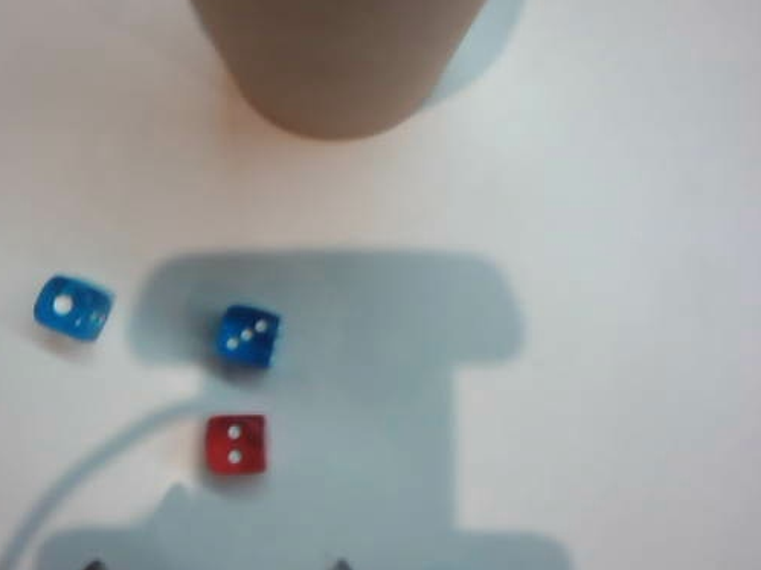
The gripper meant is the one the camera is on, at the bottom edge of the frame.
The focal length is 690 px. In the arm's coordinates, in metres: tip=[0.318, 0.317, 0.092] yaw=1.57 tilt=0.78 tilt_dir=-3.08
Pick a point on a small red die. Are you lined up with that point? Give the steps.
Small red die: at (235, 445)
Spot straight below the gripper: (261, 521)
Offset right in the image ≈ -0.005 m
Offset up in the image ≈ 0.016 m
Image right, in the arm's axes = (cos(yaw), sin(yaw)) = (cos(1.57), sin(1.57)) = (0.001, 1.000)
Image up, in the arm's axes = (-sin(yaw), cos(yaw)) = (-1.000, 0.001)
Move = offset right · image right + offset up · image up = -0.005 · (0.001, 1.000) + 0.016 · (-1.000, 0.001) = (-0.016, -0.005) m
New position = tip + move = (0.318, 0.317) + (-0.016, -0.005) = (0.302, 0.312) m
Distance to move = √((-0.016)² + (-0.005)²) = 0.017 m
Lined up (within 0.02 m)? 0.017 < 0.02, so yes
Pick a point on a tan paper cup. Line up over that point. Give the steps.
Tan paper cup: at (337, 19)
Spot straight below the gripper: (261, 521)
Offset right in the image ≈ 0.016 m
Offset up in the image ≈ 0.078 m
Image right, in the arm's axes = (cos(yaw), sin(yaw)) = (cos(1.57), sin(1.57)) = (0.001, 1.000)
Image up, in the arm's axes = (-sin(yaw), cos(yaw)) = (-1.000, 0.001)
Move = offset right · image right + offset up · image up = 0.016 · (0.001, 1.000) + 0.078 · (-1.000, 0.001) = (-0.078, 0.016) m
New position = tip + move = (0.318, 0.317) + (-0.078, 0.016) = (0.240, 0.333) m
Distance to move = √((-0.078)² + 0.016²) = 0.080 m
Lined up to begin with (within 0.02 m)? 0.080 ≥ 0.02, so no
